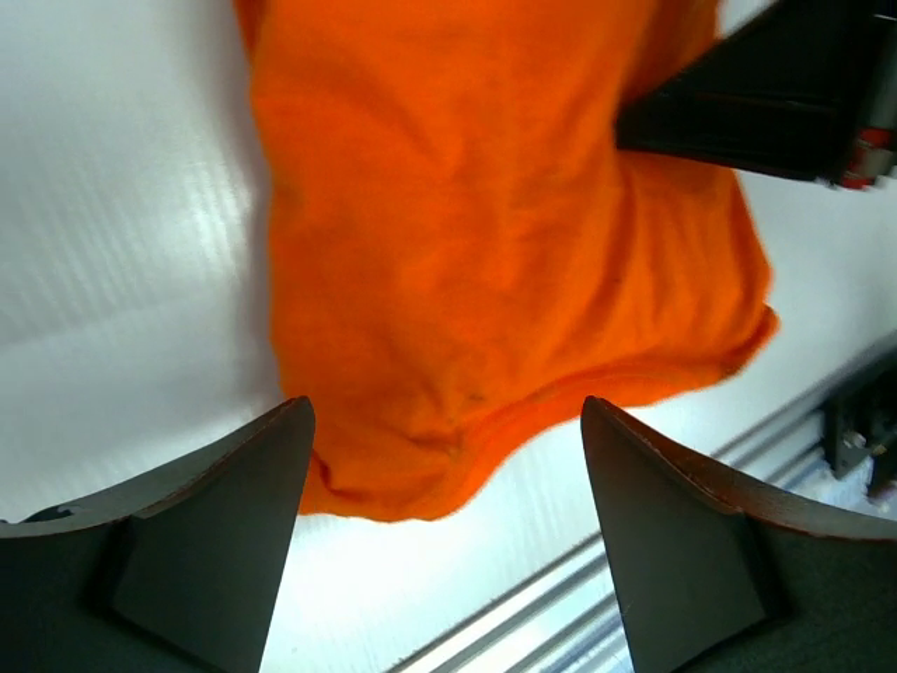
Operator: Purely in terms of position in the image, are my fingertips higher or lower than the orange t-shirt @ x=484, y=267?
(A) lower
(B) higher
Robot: A
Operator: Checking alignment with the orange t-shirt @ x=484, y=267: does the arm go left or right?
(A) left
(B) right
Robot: B
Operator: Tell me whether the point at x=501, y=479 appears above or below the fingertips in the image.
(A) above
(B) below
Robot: B
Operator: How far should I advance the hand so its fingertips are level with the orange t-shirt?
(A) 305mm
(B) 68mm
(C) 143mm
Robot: B
